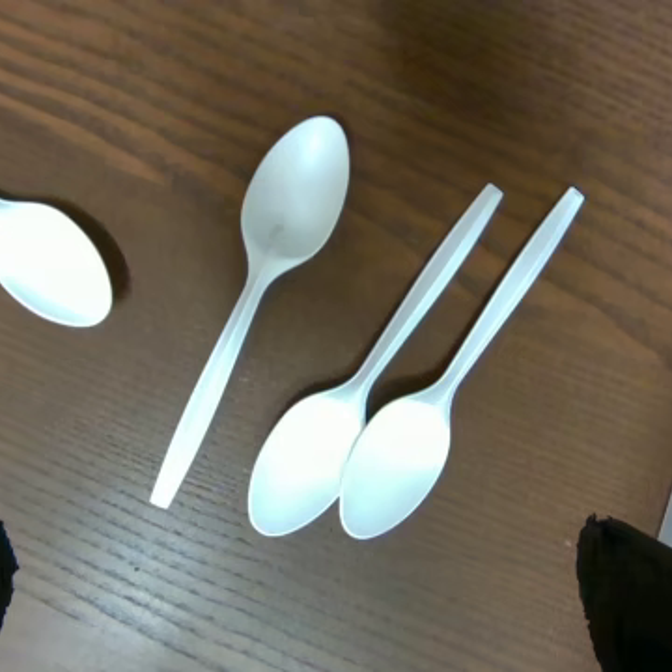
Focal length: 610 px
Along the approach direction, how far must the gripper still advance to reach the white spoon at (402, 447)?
The white spoon at (402, 447) is 4.9 inches ahead.
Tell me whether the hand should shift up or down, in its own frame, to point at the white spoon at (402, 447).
Go down.
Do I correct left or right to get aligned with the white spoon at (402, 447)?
right
